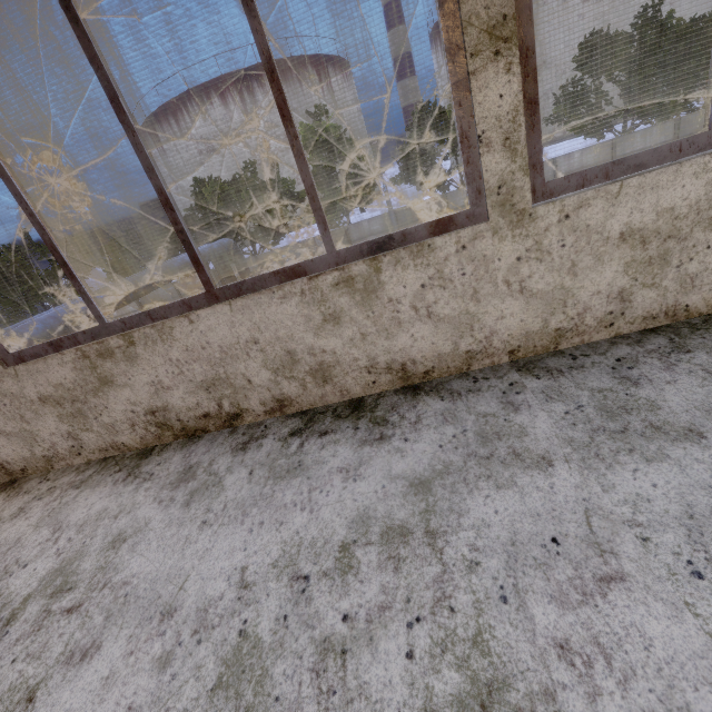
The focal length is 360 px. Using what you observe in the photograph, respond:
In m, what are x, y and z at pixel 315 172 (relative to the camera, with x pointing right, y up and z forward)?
(-3.00, 13.50, 26.27)

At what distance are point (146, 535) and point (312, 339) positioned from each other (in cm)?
127

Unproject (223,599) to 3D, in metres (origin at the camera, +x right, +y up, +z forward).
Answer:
(-0.49, -0.89, 1.30)

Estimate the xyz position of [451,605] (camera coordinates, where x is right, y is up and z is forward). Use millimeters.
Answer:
(282, -741, 1057)

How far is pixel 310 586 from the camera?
4.07 feet

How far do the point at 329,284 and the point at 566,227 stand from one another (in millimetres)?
1200

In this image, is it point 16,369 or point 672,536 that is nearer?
point 672,536

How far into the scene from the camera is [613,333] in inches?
77.2

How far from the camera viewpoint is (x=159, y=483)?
6.77 feet

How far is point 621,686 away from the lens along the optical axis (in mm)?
810

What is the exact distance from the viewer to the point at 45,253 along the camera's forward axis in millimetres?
26312

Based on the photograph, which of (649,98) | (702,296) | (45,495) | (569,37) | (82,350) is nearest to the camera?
(702,296)

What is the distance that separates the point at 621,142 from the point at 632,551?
24462mm

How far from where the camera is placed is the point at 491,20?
4.58 feet

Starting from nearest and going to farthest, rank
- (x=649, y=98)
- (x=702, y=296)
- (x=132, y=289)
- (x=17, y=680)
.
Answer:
(x=17, y=680), (x=702, y=296), (x=132, y=289), (x=649, y=98)

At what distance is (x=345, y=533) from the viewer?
4.55 ft

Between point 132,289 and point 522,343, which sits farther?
point 132,289

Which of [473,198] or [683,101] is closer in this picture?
[473,198]

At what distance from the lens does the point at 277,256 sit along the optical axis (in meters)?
21.6

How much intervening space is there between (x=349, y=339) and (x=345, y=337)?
29mm

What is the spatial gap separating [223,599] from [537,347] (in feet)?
6.31

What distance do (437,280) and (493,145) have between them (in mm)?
641

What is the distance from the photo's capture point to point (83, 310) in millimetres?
7980
